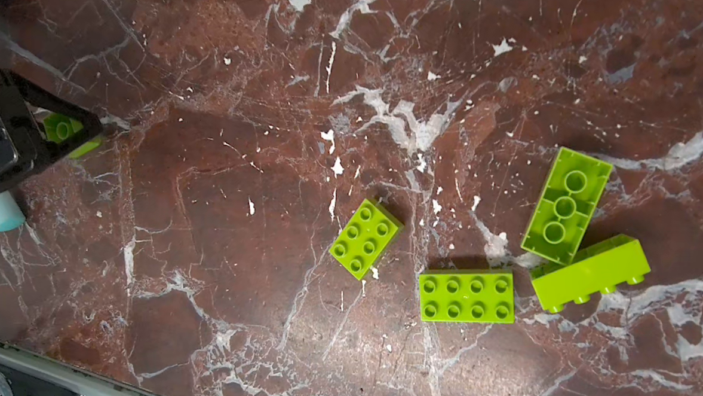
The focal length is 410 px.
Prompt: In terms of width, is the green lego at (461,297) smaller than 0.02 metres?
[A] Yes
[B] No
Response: B

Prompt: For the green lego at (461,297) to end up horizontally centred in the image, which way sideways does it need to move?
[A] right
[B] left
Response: B

